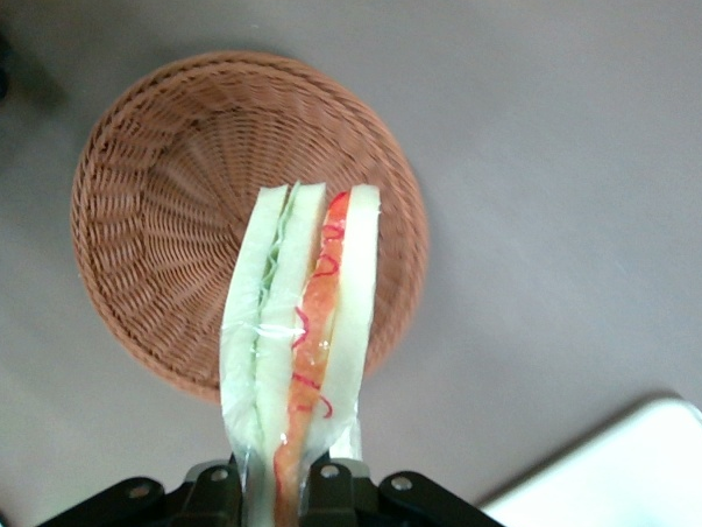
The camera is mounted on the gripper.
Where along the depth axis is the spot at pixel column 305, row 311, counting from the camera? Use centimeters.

Roughly 14.0 centimeters.

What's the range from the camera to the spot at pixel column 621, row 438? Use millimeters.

Estimated at 431 millimeters.

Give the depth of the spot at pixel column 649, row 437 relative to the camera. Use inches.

About 16.8 inches.

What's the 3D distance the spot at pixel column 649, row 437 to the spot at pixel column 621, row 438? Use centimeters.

I get 2.5 centimeters.

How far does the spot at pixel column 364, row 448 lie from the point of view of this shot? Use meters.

I'd estimate 0.463 meters.

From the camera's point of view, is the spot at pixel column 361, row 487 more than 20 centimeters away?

no

